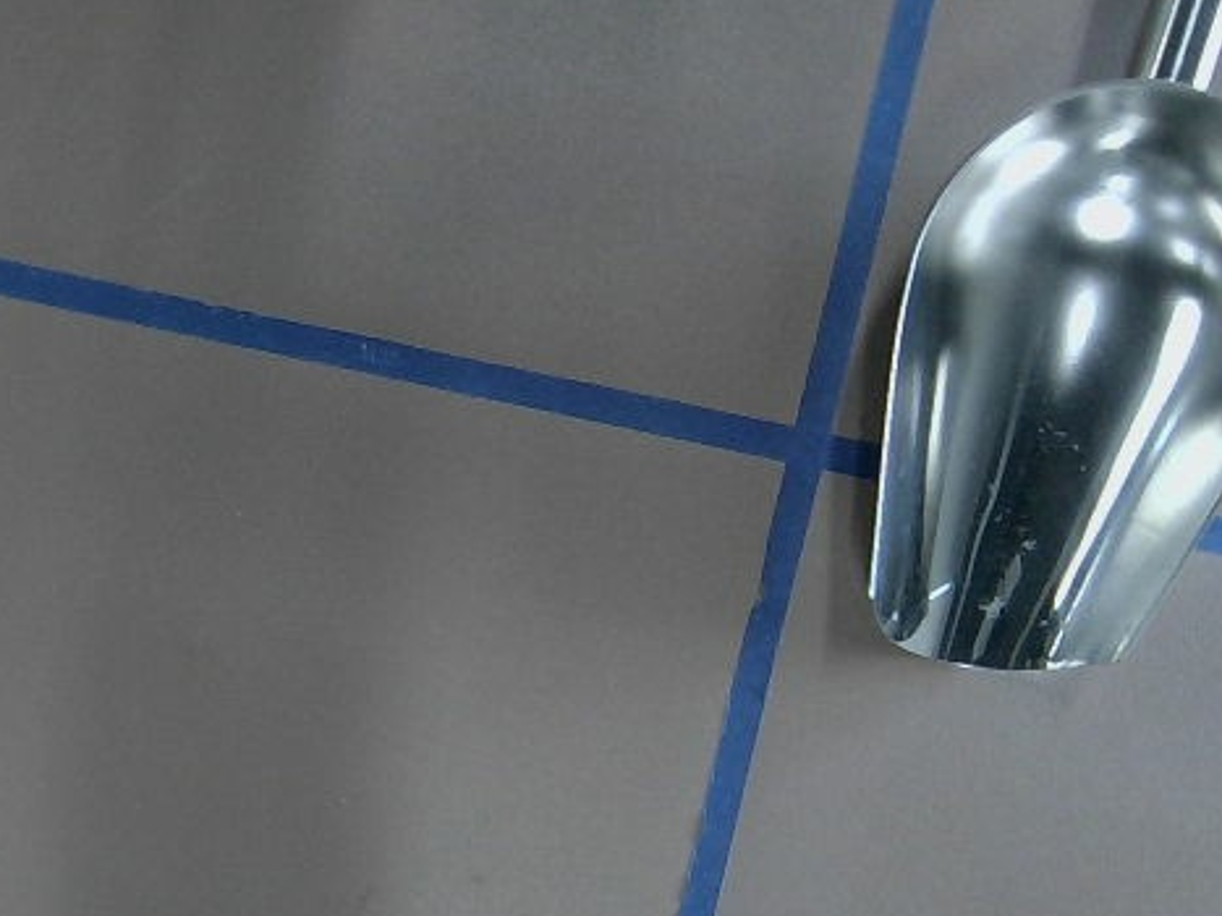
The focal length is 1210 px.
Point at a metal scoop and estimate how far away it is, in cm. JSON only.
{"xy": [1076, 388], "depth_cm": 29.9}
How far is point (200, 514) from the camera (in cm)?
34.2
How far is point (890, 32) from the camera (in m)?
0.33
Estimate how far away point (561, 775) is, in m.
0.34
